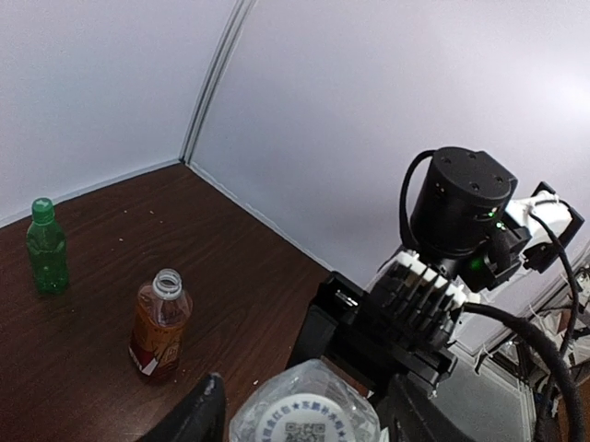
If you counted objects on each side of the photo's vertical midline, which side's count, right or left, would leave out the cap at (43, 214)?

right

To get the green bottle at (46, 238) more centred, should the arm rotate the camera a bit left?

yes

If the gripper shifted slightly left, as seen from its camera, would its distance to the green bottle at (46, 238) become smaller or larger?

smaller

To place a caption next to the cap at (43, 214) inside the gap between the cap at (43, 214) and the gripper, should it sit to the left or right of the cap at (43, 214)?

right

